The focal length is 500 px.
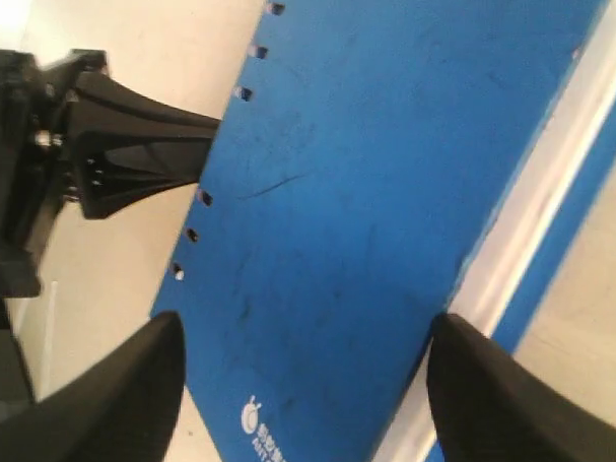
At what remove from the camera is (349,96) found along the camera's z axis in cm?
14.6

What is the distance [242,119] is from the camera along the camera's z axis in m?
0.187

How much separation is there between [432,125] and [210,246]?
0.097 m

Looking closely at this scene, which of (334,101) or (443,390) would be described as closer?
(443,390)

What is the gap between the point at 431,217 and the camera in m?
0.118

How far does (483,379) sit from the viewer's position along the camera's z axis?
3.50 inches

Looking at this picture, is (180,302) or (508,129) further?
(180,302)

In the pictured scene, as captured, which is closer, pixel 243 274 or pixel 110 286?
pixel 243 274

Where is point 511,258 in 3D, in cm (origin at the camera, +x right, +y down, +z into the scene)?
(4.5, 0.6, 11.2)

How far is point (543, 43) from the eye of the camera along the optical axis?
106 mm

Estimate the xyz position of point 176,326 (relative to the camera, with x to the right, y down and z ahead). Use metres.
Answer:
(-0.029, 0.021, 0.110)

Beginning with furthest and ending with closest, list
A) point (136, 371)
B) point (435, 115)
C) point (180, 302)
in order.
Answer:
point (180, 302) → point (435, 115) → point (136, 371)

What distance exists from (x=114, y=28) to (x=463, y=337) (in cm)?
44.5

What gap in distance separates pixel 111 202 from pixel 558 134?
0.171 meters

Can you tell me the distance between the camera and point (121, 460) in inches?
3.27

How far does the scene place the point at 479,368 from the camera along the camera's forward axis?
0.092 meters

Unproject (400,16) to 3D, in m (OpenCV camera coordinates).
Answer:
(0.026, -0.059, 0.138)

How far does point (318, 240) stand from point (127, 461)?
7.6 cm

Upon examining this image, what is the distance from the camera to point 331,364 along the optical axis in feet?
0.433

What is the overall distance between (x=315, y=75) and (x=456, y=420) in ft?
0.361

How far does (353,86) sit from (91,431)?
11.1 centimetres

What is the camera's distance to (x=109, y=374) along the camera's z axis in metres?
0.087

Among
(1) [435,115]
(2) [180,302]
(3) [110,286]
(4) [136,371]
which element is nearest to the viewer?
(4) [136,371]
